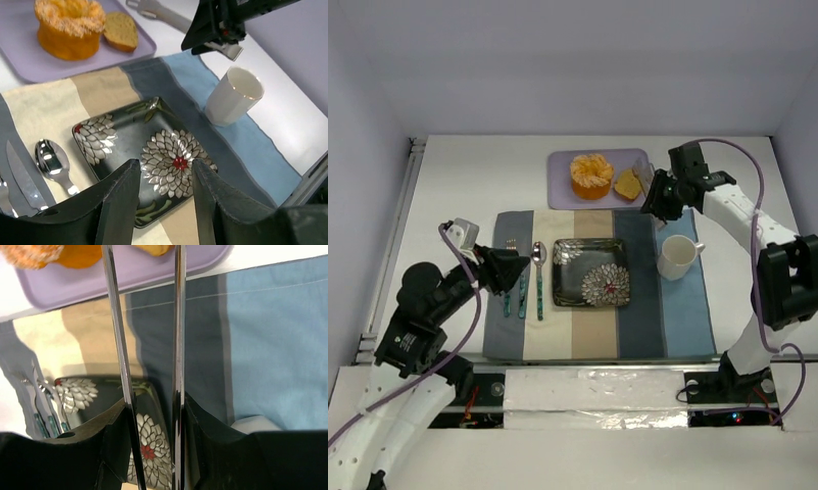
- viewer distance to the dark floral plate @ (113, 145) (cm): 42.8
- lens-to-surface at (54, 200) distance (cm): 35.2
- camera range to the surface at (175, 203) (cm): 39.4
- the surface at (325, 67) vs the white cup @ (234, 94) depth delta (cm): 25.5
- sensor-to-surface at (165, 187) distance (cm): 41.4
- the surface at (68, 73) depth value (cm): 48.7
